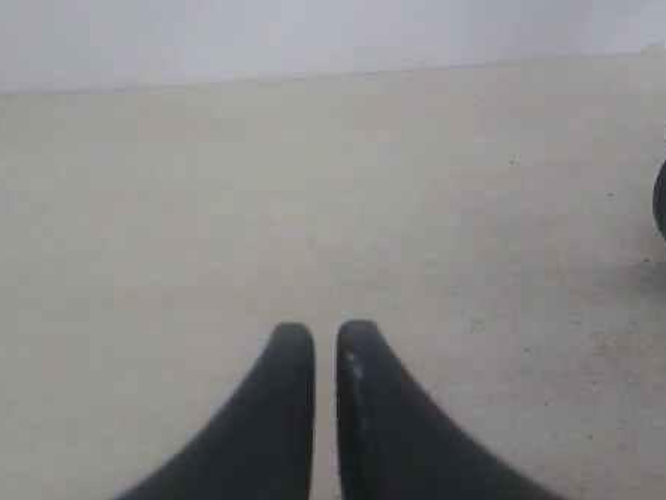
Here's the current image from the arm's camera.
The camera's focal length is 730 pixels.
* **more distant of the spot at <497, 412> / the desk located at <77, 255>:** The desk located at <77, 255>.
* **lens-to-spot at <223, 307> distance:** 0.41 metres.
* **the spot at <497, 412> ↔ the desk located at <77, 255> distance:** 0.27 metres.
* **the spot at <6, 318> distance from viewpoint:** 0.41 metres.
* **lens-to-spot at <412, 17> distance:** 0.64 metres.
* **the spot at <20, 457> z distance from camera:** 0.34 metres.
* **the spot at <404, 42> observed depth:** 0.65 metres.
